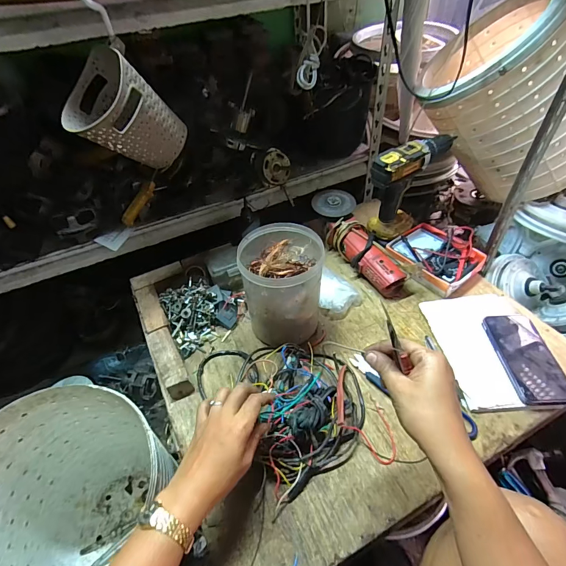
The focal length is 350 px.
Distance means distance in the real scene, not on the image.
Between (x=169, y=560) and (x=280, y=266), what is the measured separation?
380mm

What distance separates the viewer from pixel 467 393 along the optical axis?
53.9 cm

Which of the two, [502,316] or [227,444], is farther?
[502,316]

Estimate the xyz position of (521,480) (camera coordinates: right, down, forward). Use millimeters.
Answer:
(431, 358, 630)

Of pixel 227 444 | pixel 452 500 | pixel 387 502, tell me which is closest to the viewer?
pixel 452 500

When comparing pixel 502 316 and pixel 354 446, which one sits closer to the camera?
pixel 354 446

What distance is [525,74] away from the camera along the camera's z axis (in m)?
0.606

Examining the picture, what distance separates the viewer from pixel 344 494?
461mm

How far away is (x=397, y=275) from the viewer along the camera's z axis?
0.664 m

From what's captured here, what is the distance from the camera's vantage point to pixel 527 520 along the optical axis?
317mm

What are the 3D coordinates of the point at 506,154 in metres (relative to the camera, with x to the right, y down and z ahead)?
(0.463, -0.267, 0.720)

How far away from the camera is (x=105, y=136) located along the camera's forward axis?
482 millimetres

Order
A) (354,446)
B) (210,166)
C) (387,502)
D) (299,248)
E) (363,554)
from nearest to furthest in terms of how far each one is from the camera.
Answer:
(387,502) < (354,446) < (299,248) < (363,554) < (210,166)

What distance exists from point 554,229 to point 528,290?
152 millimetres

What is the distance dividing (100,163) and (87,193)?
0.106m

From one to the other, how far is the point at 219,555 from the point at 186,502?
0.433 feet

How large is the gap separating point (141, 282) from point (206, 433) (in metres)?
0.412

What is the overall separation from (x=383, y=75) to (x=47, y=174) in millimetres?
775

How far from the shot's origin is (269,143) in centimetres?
87.7

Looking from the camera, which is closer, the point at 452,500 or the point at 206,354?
the point at 452,500

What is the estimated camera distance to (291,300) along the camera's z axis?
0.541m

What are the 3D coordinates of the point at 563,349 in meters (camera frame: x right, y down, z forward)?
(0.476, 0.113, 0.591)

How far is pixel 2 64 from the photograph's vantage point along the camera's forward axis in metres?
0.686
